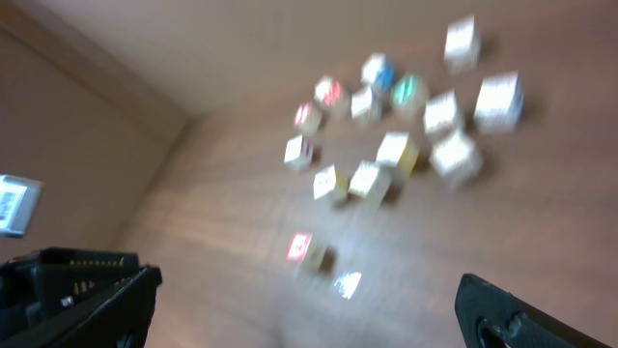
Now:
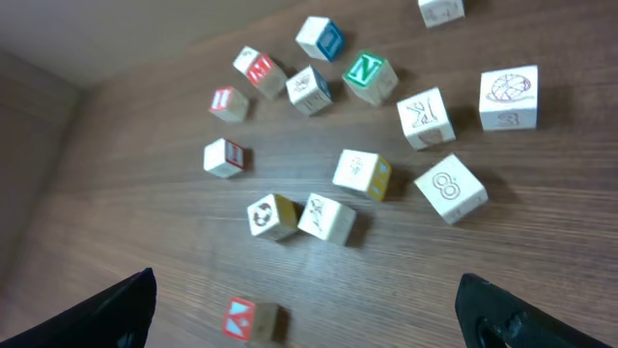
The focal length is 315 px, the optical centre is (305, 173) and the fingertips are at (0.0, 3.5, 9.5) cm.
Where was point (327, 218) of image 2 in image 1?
[369, 179]
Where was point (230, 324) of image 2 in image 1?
[291, 251]
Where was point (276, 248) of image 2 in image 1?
[331, 211]
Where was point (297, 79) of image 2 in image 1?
[359, 95]
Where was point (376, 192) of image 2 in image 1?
[405, 167]
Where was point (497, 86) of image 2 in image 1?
[491, 87]
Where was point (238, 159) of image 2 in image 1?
[309, 152]
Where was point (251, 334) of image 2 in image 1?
[306, 257]
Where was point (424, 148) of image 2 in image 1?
[439, 137]
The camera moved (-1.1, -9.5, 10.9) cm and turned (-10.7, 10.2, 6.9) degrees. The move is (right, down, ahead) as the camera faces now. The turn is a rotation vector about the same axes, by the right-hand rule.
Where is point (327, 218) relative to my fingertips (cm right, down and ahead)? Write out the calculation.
In image 1: (369, 179)
Lens distortion: small
Without the rotation = (369, 179) rotated by (10.7, -10.2, -6.9) degrees = (309, 116)
Parallax in y = 116 - 218 = -102 px
Pixels from centre = 116 - 173 = -57 px
Depth = (focal length · move down - pixels from centre · move ahead) / parallax = (315 · (-9.5) - (-57) · 10.9) / (-102) = (-2992.5 - (-621.3)) / (-102) = -2371.2 / (-102) = 23.2 cm
Right of the camera = (x - centre x) · depth / focal length = (327 - 305) · 23.2 / 315 = 1.6 cm
Down from the camera = (y - centre y) · depth / focal length = (218 - 173) · 23.2 / 315 = 3.3 cm
Offset = (right, down, depth) - fingertips = (1.6, 3.3, 23.2) - (0.0, 3.5, 9.5) = (1.6, -0.2, 13.7) cm
Between the fingers? no
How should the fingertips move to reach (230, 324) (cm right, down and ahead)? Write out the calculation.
In image 1: (291, 251)
Lens distortion: small
Without the rotation = (291, 251) rotated by (10.7, -10.2, -6.9) degrees = (241, 196)
Parallax in y = 196 - 324 = -128 px
Pixels from centre = 196 - 173 = 23 px
Depth = (focal length · move down - pixels from centre · move ahead) / parallax = (315 · (-9.5) - 23 · 10.9) / (-128) = (-2992.5 - 250.7) / (-128) = -3243.2 / (-128) = 25.3 cm
Right of the camera = (x - centre x) · depth / focal length = (230 - 305) · 25.3 / 315 = -6.0 cm
Down from the camera = (y - centre y) · depth / focal length = (324 - 173) · 25.3 / 315 = 12.1 cm
Offset = (right, down, depth) - fingertips = (-6.0, 12.1, 25.3) - (0.0, 3.5, 9.5) = (-6.0, 8.6, 15.8) cm
Between the fingers? no
